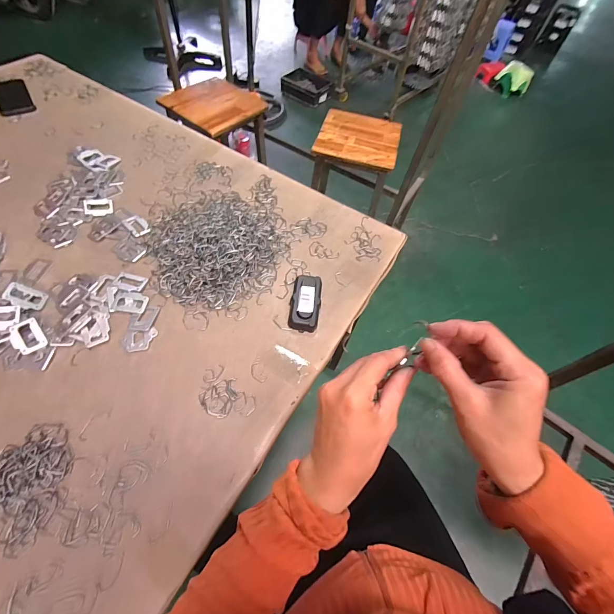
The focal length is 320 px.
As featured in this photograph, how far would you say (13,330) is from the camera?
0.48 meters

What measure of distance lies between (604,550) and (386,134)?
1.31 meters

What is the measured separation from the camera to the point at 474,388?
0.23 metres

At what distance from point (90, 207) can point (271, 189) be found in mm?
376

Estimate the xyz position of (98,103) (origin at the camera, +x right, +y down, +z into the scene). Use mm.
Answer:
(-571, -557, 872)

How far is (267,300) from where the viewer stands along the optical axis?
574 mm

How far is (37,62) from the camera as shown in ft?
3.14

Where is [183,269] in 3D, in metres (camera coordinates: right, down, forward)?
(-0.222, -0.068, 0.578)

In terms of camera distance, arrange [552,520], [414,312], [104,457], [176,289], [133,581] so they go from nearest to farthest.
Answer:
[552,520] < [133,581] < [104,457] < [176,289] < [414,312]

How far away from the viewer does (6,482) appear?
0.39 meters

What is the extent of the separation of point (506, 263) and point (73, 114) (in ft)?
6.36

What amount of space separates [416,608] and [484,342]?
0.28m

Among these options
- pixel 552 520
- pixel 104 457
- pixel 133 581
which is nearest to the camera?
pixel 552 520

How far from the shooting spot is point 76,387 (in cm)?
46.7

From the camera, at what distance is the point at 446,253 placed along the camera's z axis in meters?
1.72

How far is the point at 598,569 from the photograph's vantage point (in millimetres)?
214

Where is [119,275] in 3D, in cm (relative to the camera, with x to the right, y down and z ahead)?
(-33.4, -5.6, 57.0)

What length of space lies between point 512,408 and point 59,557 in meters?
0.50

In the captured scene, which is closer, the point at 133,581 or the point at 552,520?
the point at 552,520

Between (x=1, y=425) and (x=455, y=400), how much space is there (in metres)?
0.57

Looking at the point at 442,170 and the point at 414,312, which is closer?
the point at 414,312

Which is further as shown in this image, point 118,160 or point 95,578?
point 118,160

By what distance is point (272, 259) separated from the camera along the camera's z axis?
0.62m
